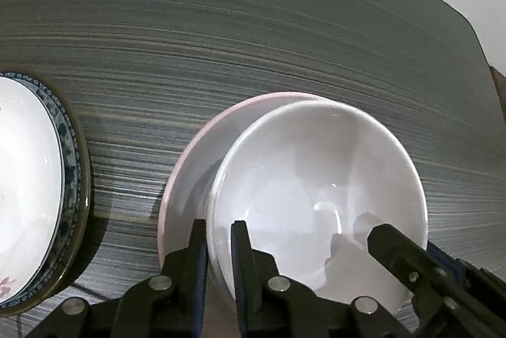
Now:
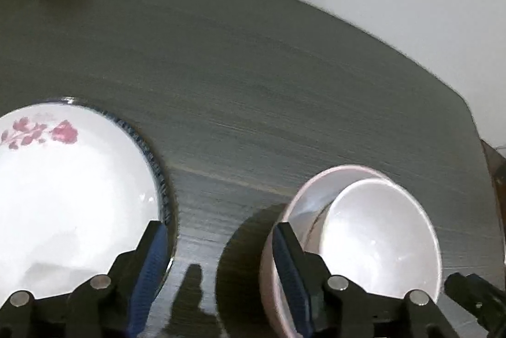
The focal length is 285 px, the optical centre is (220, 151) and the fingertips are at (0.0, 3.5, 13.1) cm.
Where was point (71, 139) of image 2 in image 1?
out of view
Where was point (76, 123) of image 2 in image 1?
out of view
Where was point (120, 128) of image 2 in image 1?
[33, 89]
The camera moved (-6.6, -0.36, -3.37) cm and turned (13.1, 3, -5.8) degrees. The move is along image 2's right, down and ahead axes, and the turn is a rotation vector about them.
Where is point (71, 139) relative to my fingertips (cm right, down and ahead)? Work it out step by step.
In image 1: out of view, so can't triangulate
Depth ≈ 19.3 cm
Right of the camera ≈ -11.2 cm
Down from the camera ≈ -0.9 cm
From the fingertips = (right, down, depth) - fingertips = (-11.2, -0.9, 19.3) - (0.0, 3.5, 13.1) = (-11.2, -4.4, 6.2) cm
Would closing now pinch that exact spot? no
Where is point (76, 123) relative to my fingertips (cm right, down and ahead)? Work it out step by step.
In image 1: out of view, so can't triangulate
Depth ≈ 19.3 cm
Right of the camera ≈ -10.7 cm
Down from the camera ≈ -2.1 cm
From the fingertips = (right, down, depth) - fingertips = (-10.7, -2.1, 19.3) - (0.0, 3.5, 13.1) = (-10.7, -5.6, 6.2) cm
Would closing now pinch that exact spot? no
